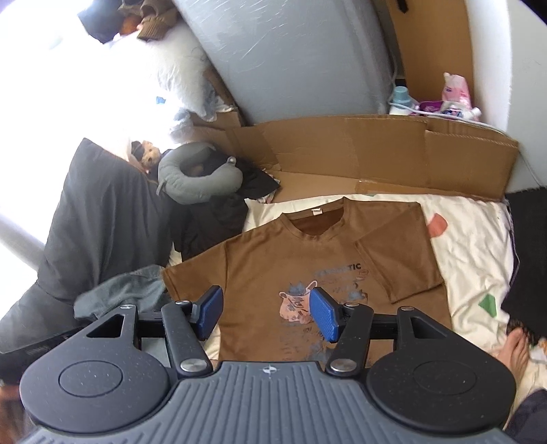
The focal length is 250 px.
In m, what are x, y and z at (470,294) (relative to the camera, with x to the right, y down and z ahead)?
(0.424, 0.118, 0.434)

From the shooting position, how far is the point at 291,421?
0.042 metres

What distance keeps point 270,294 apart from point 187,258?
0.302 metres

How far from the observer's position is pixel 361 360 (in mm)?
60

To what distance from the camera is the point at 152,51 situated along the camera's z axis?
21.94 inches

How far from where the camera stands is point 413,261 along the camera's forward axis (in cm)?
52.8

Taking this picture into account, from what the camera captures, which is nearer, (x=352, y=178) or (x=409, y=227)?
(x=409, y=227)

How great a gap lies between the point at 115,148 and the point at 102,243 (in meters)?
0.318

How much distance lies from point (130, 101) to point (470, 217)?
43.28 inches

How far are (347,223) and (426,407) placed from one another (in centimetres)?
63.7

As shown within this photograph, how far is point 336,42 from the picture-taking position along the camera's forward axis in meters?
0.451

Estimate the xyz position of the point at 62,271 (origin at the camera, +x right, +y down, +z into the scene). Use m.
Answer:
(-0.628, 0.095, 0.582)

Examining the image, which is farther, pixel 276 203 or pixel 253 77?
pixel 276 203

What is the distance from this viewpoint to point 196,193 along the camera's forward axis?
744 millimetres

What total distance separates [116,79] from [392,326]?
101.5cm

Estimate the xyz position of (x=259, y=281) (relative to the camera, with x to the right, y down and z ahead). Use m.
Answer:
(-0.035, 0.108, 0.661)

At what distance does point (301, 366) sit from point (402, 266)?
1.821 ft

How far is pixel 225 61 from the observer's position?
0.606m

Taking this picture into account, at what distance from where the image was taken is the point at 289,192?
844 mm

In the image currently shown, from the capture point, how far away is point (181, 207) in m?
0.784

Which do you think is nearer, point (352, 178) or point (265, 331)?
point (265, 331)
